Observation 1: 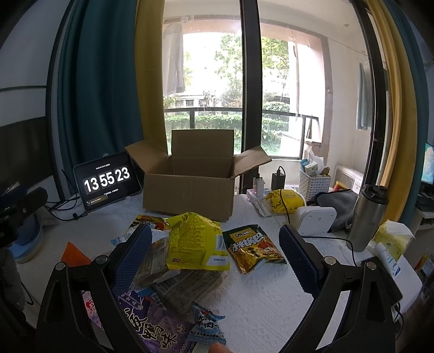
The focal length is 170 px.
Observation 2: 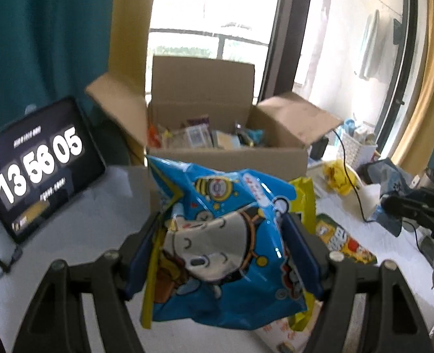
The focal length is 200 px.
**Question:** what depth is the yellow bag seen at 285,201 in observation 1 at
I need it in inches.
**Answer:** approximately 17.8 inches

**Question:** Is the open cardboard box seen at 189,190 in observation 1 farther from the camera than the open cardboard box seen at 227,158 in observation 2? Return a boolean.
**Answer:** true

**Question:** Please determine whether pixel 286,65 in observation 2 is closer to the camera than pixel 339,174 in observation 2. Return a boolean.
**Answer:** false

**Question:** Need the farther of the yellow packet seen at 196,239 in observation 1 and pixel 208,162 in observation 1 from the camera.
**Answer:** pixel 208,162 in observation 1

